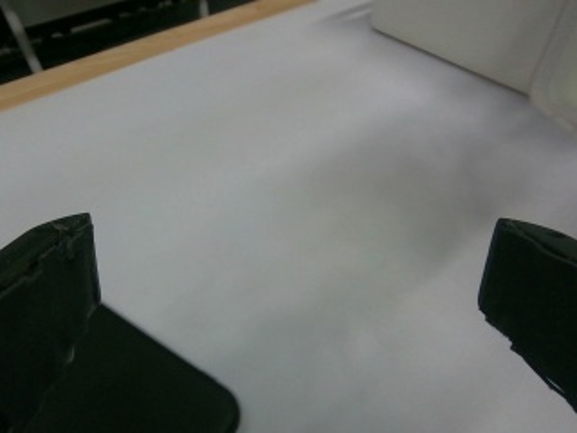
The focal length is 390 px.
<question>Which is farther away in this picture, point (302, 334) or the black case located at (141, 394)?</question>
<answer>Point (302, 334) is further.</answer>
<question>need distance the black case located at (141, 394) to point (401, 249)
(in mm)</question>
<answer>Somewhere around 156 mm.</answer>
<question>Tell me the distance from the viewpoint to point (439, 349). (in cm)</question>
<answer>It's 19.2 cm away.</answer>
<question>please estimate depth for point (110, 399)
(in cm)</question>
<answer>Somewhere near 16.0 cm.</answer>
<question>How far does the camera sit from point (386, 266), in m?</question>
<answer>Its depth is about 0.223 m.</answer>
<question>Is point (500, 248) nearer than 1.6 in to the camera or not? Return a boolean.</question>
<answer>false</answer>
